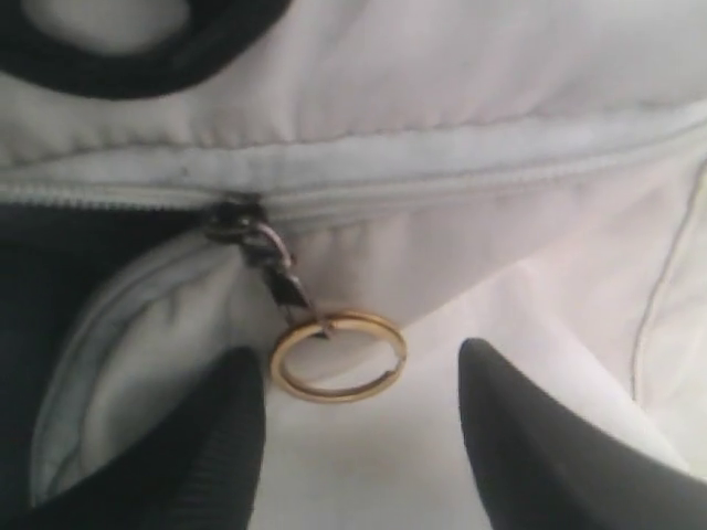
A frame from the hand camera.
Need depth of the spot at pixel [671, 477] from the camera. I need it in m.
0.067 meters

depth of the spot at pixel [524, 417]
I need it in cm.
8.4 centimeters

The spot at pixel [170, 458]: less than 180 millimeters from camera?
yes

